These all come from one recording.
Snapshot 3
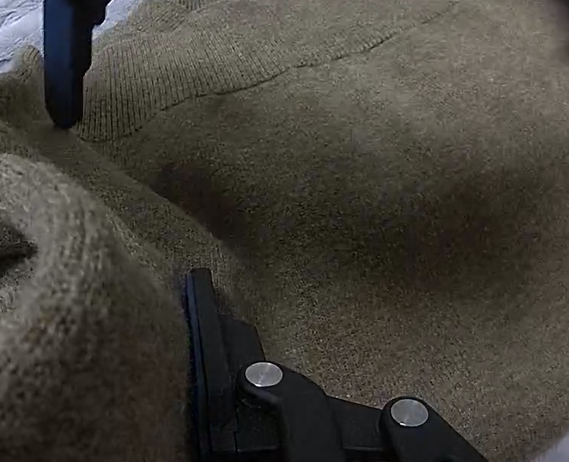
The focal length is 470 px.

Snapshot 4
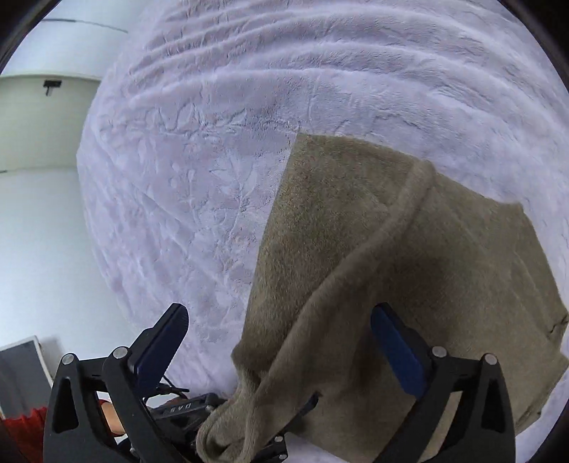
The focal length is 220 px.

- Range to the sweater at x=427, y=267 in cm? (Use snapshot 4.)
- It's roughly 12.9 cm from the lens.
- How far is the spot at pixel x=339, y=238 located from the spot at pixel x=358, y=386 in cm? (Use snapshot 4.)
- Somewhere around 12.3 cm.
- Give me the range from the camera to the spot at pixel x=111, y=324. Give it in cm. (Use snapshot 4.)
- Depth: 47.7 cm.
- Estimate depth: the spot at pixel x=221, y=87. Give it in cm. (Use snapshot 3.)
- 19.6 cm.
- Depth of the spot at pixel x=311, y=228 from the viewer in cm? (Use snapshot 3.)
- It's 16.5 cm away.
